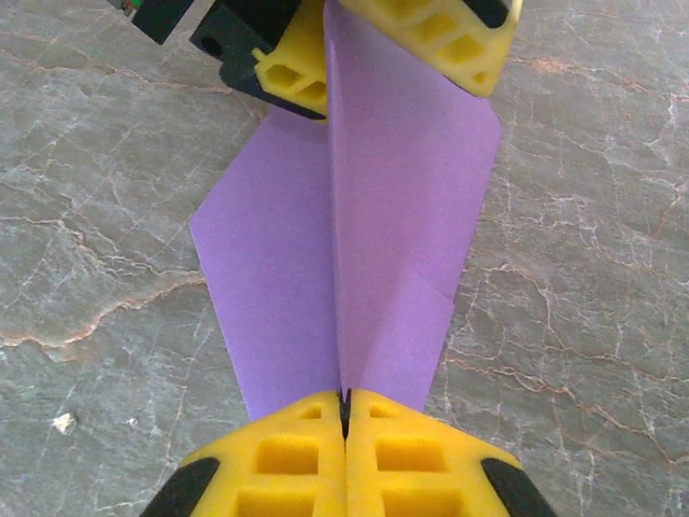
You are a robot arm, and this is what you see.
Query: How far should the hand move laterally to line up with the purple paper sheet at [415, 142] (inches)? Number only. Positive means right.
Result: 1.0
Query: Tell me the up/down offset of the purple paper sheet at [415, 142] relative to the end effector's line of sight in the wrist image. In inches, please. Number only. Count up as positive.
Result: 1.6
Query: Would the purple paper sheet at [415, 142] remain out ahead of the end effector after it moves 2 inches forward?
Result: yes
